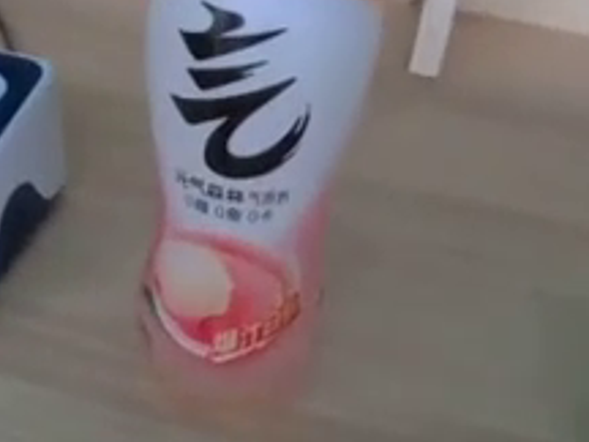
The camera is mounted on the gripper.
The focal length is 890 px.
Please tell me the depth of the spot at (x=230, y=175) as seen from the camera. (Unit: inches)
9.8

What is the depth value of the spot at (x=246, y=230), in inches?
10.4

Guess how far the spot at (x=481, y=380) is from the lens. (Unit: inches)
14.2

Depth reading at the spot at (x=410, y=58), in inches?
21.7

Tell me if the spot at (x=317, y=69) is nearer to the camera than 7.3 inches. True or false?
False.

